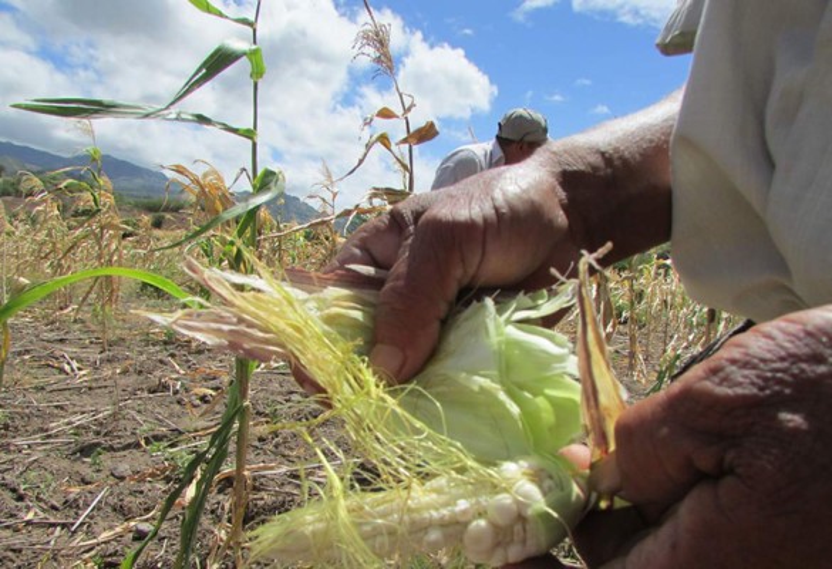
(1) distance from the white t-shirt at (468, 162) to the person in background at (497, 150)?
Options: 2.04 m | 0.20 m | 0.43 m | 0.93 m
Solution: 0.43 m
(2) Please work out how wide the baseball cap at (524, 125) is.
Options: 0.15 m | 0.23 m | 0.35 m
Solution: 0.15 m
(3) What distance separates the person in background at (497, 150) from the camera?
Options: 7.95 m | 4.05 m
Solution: 4.05 m
